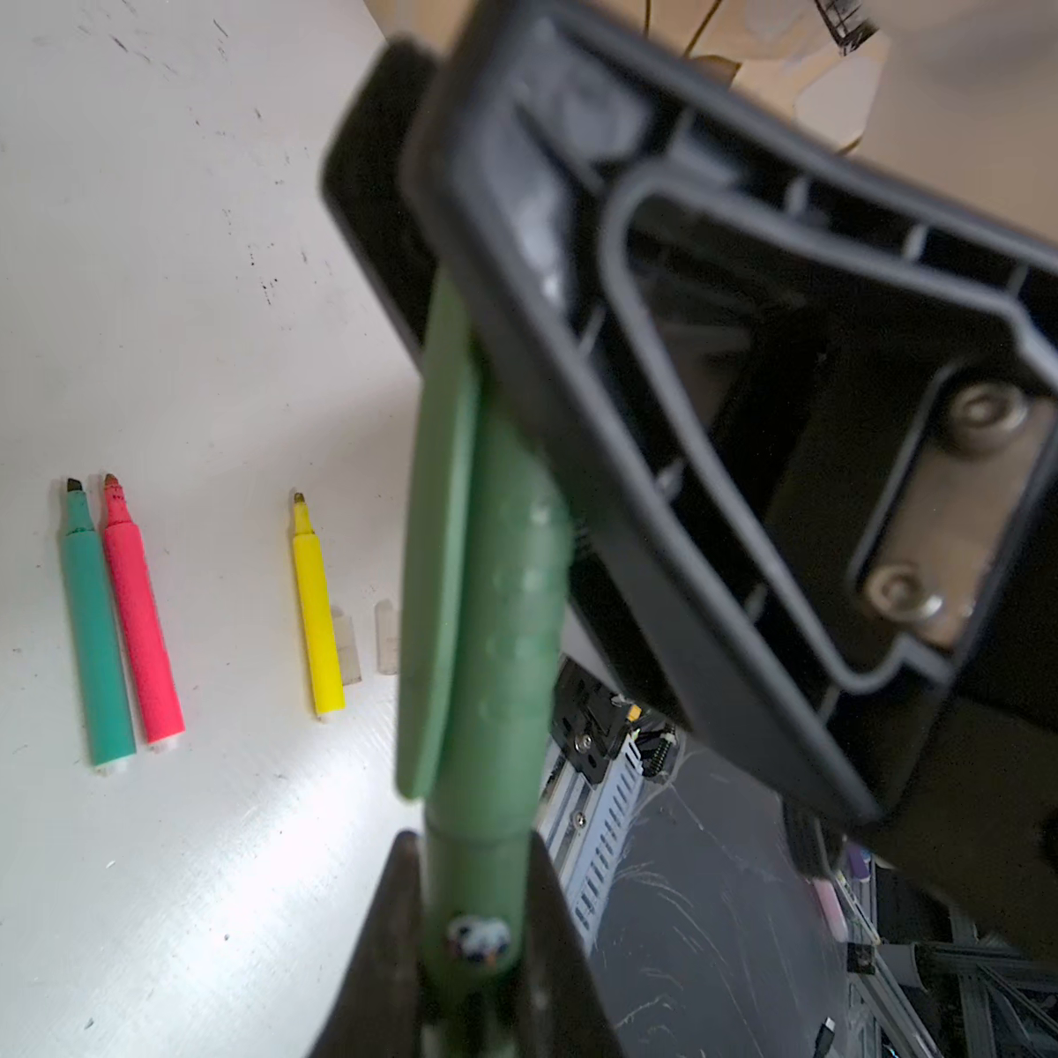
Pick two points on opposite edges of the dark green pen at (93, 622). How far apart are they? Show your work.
Physical size ≈ 12.0 cm
Opposite edges: (73, 479), (115, 770)
Apparent size = √((115 - 73)² + (770 - 479)²) = 294 px
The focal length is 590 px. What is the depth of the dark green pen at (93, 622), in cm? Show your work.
Distance from the camera = focal length × physical size / apparent size = 590 × 12.0 / 294 = 24.1 cm
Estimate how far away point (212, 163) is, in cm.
39.0
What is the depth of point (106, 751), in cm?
23.8
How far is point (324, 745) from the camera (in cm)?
31.2
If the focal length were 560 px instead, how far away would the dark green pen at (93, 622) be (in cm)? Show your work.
Distance from the camera = focal length × physical size / apparent size = 560 × 12.0 / 294 = 22.9 cm
